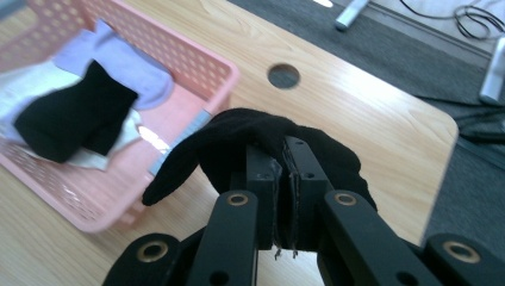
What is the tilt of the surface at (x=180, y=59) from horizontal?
86 deg.
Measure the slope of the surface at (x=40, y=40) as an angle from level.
84 deg.
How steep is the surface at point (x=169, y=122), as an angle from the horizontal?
0 deg.
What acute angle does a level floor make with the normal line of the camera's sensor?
65 deg.
